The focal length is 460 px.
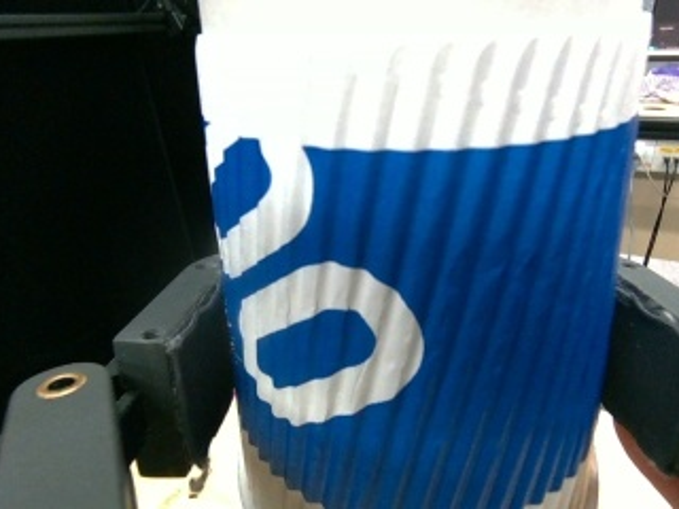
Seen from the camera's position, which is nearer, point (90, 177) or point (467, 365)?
point (467, 365)

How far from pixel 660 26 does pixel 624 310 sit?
1.692 meters

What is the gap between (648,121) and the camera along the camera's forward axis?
85.4 cm

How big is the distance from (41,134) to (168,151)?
0.906ft

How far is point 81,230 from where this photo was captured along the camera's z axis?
1.016 metres

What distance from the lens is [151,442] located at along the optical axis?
0.243 ft

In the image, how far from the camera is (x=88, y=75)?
3.203 feet

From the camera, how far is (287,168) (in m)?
0.053

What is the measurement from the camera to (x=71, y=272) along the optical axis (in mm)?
1010

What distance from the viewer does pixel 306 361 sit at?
0.199 ft

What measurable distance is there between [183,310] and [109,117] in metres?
1.108

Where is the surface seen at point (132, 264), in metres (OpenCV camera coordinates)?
(-0.488, 0.023, 1.126)

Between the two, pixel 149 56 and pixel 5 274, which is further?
pixel 149 56

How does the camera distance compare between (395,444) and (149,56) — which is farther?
(149,56)

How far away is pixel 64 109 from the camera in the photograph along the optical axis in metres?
0.952

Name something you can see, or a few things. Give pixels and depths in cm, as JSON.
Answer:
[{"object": "ridged cup", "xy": [423, 266], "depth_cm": 5.3}]

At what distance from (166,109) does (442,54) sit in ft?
3.943

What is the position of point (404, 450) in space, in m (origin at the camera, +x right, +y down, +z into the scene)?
(0.009, 0.026, 0.060)
